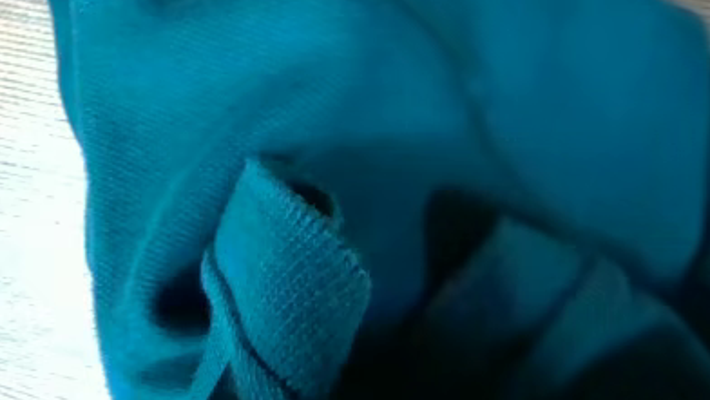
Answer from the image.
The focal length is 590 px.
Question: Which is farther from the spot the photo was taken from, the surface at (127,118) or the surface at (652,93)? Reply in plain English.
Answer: Probably the surface at (652,93).

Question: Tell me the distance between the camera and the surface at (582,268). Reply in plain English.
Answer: The depth is 6.5 inches.

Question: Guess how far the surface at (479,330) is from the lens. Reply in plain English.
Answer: Around 6.3 inches.

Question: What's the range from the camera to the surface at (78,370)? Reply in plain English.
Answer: Roughly 9.7 inches from the viewpoint.

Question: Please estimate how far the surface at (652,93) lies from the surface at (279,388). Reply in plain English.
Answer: Estimated: 5.2 inches.

